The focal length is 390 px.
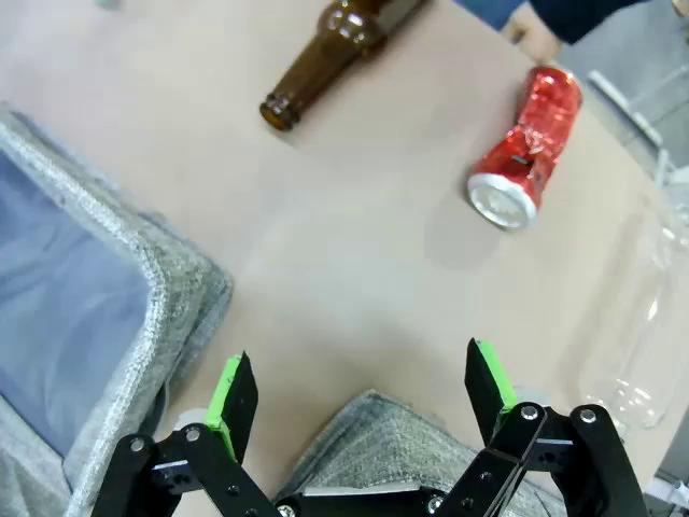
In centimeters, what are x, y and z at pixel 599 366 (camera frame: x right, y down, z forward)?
(21.2, 8.3, 27.2)

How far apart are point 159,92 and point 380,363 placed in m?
0.250

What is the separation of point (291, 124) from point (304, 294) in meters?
0.107

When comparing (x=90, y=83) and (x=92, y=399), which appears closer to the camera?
(x=92, y=399)

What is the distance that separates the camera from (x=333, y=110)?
0.263m

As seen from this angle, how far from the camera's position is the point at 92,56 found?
245 mm

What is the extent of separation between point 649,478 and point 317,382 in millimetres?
368

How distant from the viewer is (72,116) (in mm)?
239

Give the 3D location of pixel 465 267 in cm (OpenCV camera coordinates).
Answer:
(8.4, 0.1, 26.4)

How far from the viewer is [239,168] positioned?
0.251 meters

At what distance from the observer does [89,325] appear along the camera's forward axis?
0.223 m

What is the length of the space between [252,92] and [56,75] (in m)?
0.182

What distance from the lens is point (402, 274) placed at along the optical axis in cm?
25.8

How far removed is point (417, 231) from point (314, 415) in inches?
5.48

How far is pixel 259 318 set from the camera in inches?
9.58

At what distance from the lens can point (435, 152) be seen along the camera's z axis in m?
0.269

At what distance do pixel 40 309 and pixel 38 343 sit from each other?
2.4 centimetres

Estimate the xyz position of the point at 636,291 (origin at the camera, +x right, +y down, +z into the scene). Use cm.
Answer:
(26.2, 2.2, 28.4)

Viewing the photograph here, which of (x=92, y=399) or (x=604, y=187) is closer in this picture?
(x=92, y=399)

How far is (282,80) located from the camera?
0.229 m
